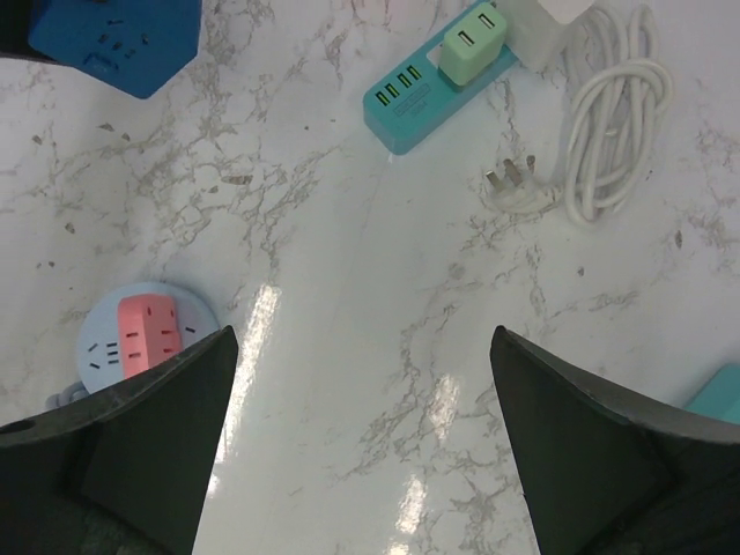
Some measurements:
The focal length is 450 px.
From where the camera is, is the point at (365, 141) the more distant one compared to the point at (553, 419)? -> Yes.
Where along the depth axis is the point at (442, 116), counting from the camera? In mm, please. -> 351 millimetres.
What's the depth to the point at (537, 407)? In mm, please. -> 111 millimetres.
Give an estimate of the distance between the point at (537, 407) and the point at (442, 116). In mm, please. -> 289 millimetres.
